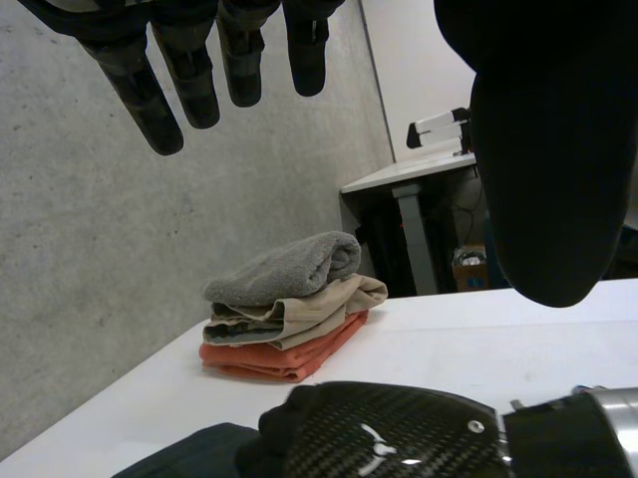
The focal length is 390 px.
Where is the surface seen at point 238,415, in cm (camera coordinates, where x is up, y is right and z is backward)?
(-21.1, -9.8, -47.2)

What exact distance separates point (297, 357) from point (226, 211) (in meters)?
0.610

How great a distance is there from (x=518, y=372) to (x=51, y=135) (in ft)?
2.526

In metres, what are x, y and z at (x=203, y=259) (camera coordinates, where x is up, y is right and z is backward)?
(-0.040, -0.275, -0.928)

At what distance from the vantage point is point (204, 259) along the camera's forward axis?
0.931 meters

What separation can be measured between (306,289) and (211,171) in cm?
62.1

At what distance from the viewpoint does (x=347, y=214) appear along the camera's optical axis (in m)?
1.777

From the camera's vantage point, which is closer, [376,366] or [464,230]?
[376,366]

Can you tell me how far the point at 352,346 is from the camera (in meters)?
0.570

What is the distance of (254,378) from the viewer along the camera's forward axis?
0.547 metres

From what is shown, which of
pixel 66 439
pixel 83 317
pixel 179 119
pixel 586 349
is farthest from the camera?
pixel 179 119

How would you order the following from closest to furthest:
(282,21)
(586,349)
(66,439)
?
1. (586,349)
2. (66,439)
3. (282,21)

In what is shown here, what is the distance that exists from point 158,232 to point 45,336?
0.287 metres

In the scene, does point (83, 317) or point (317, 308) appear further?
point (83, 317)

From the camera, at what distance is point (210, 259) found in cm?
94.9

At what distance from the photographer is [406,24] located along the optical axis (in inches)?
91.99

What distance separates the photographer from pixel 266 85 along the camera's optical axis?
4.251 feet

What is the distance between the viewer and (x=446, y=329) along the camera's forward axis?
21.75 inches

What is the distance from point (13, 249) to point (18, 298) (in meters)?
0.073

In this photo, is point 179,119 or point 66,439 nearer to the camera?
point 66,439

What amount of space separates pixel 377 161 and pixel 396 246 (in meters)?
0.657

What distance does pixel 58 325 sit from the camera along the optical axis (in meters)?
0.614

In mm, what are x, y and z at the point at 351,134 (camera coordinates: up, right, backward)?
(544, 159, -1977)
